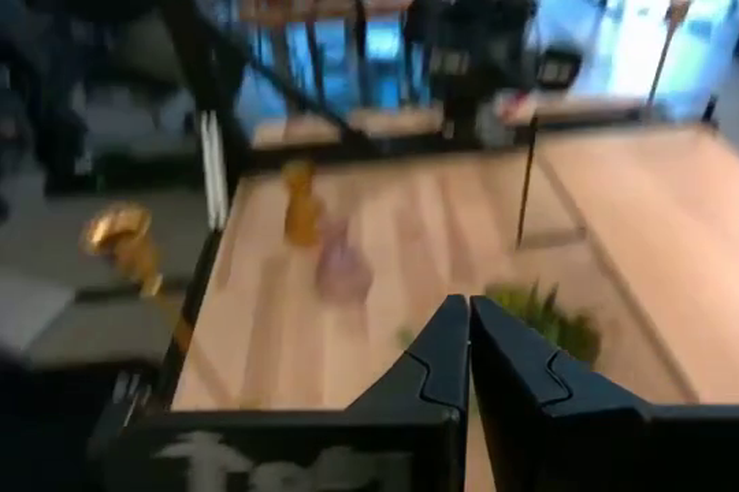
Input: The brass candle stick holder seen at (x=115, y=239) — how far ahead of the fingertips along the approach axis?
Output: about 4.7 in
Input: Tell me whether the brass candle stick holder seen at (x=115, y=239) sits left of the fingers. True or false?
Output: true
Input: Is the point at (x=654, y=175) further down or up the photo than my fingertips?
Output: up
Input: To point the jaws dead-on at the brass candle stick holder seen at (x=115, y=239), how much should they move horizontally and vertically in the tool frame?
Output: left 7.0 in; down 0.9 in
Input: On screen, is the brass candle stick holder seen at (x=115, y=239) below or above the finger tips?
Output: above
